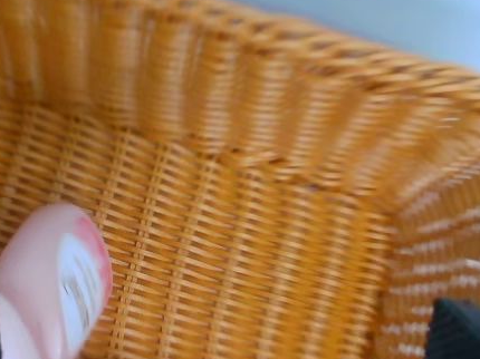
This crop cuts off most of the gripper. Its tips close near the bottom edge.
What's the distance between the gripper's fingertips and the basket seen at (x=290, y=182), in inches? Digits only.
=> 9.9
